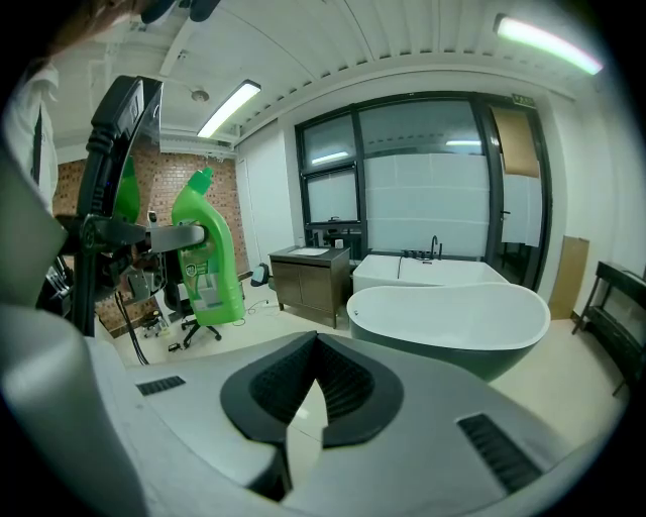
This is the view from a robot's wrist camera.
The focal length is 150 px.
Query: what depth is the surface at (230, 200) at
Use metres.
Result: 2.508 m
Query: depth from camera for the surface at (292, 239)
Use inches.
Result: 85.2 in
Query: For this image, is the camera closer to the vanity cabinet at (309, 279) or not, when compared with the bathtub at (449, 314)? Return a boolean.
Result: False
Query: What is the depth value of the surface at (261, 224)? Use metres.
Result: 2.440 m
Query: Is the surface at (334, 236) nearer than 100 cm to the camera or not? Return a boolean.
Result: False
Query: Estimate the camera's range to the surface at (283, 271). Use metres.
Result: 1.547 m
